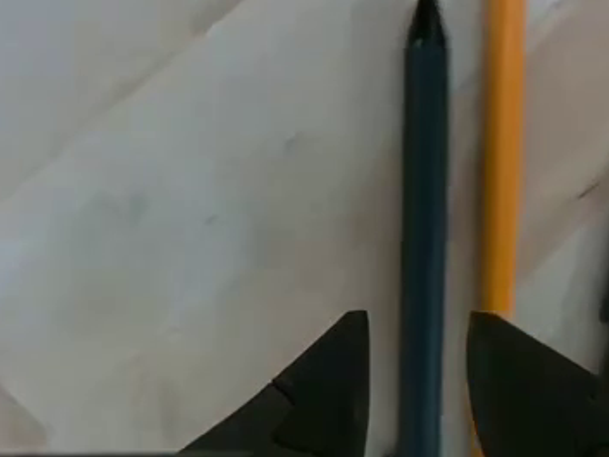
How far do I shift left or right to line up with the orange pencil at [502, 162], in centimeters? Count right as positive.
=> +1.8
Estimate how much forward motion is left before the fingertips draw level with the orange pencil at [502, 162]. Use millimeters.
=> 26
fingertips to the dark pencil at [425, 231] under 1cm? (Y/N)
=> N.
